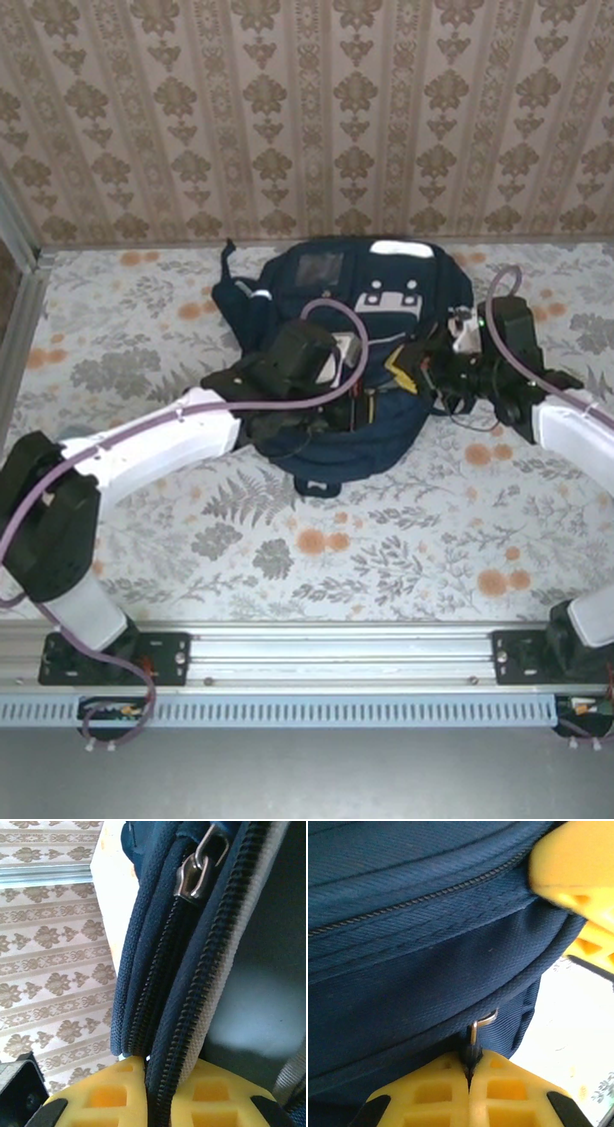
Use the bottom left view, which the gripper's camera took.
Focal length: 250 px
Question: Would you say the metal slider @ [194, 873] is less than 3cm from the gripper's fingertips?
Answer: No.

